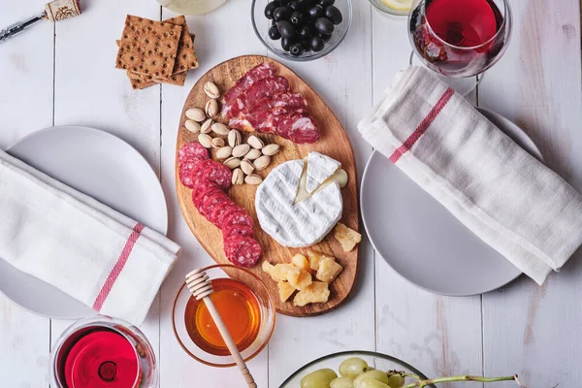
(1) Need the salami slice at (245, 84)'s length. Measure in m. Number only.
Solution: 0.08
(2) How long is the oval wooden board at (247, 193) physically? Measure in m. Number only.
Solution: 0.33
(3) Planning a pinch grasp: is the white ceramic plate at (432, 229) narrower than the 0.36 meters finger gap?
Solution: yes
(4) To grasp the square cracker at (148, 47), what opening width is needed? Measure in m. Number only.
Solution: 0.07
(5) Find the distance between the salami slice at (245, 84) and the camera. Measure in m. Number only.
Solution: 1.23
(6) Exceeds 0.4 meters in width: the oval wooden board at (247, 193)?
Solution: no
